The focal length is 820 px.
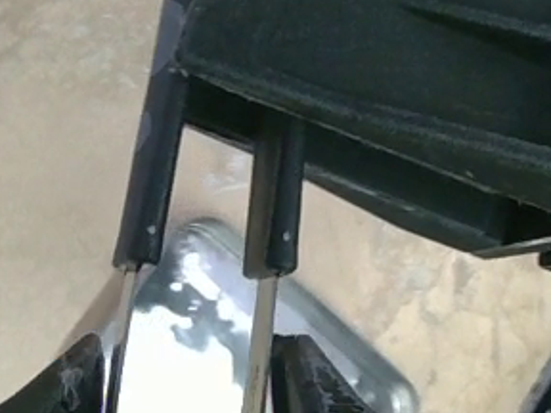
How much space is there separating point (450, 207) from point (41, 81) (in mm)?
239

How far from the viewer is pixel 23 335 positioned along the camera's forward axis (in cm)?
34.6

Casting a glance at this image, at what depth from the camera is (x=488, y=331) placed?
1.660ft

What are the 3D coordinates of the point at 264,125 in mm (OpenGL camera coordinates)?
(-2, 15, -151)

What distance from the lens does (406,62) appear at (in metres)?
0.14

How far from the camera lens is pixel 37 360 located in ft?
1.14

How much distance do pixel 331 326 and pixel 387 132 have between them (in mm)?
307

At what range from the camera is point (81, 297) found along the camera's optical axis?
0.36m

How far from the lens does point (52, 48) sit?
360 mm

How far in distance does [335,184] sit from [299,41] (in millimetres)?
41

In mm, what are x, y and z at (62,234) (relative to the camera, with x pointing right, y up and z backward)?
(-94, -12, -358)

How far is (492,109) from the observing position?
0.454 ft

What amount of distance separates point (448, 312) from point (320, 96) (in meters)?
0.38

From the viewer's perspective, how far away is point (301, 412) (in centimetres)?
11.4

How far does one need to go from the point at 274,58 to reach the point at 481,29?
3.5cm

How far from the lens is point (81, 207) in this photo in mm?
363

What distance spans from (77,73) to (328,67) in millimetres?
256

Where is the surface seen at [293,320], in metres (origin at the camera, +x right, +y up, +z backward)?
(0.009, -0.058, -0.418)
